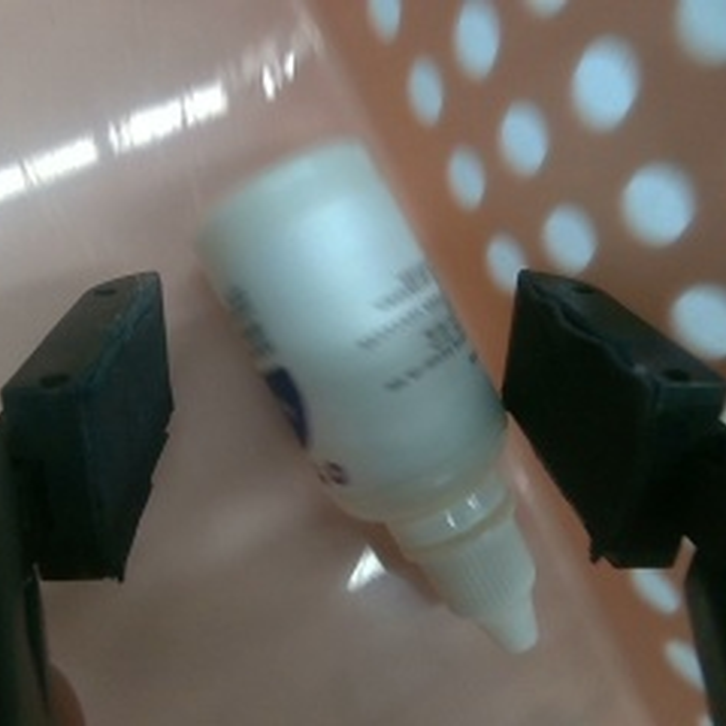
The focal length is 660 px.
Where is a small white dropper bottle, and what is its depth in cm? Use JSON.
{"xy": [361, 364], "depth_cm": 9.3}
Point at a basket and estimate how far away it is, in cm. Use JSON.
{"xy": [724, 137], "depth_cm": 6.7}
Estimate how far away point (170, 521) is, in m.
0.113
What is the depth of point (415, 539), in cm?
10.0
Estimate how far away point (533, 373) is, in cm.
8.7
